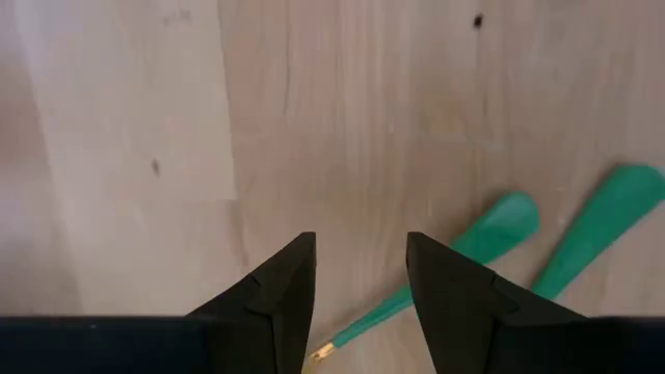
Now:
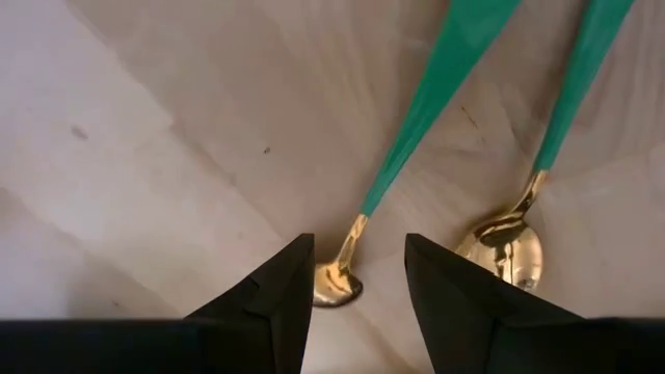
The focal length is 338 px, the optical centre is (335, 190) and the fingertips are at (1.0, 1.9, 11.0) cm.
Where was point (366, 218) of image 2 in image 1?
[334, 347]
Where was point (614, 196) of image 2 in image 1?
out of view
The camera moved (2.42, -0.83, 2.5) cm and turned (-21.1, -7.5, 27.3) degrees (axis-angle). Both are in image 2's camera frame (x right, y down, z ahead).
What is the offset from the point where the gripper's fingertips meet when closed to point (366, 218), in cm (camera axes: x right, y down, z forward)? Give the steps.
Same point in image 1: (334, 347)
Lens distortion: small
Without the rotation = (334, 347) rotated by (21.1, 7.5, -27.3) degrees = (415, 193)
Disparity in x = 415 - 366 = 49 px
Pixels from centre = 415 - 335 = 80 px
Depth = (focal length · move right - pixels from centre · move ahead) / disparity = (338 · 2.42 - 80 · 2.5) / 49 = (817.96 - 200) / 49 = 617.96 / 49 = 12.6 cm
Right of the camera = (x - centre x) · depth / focal length = (366 - 335) · 12.6 / 338 = 1.2 cm
Down from the camera = (y - centre y) · depth / focal length = (218 - 190) · 12.6 / 338 = 1.0 cm
From the fingertips = (right, down, depth) - fingertips = (1.2, 1.0, 12.6) - (1.0, 1.9, 11.0) = (0.2, -0.9, 1.6) cm
Is that point where the fingertips would close? no
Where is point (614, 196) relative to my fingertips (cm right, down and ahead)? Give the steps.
Same point in image 1: out of view, so can't triangulate
Depth ≈ 11.2 cm
Right of the camera ≈ 9.4 cm
Down from the camera ≈ 0.2 cm
From the fingertips = (right, down, depth) - fingertips = (9.4, 0.2, 11.2) - (1.0, 1.9, 11.0) = (8.4, -1.7, 0.2) cm
Is that point where the fingertips would close? no
